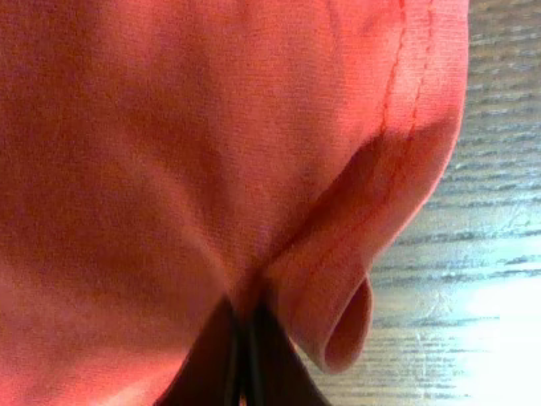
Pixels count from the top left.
How much up-down offset separates the fabric at (x=143, y=108) from the TCP's approach line in the tool frame (metres)? Up: 0.044 m
How far left or right of the fingertips is the fabric at (x=143, y=108) (metres)? Left: 0.021 m
The fabric at (x=143, y=108): how far in front of the fingers, along the direction the hand points (metres)? About 0.017 m
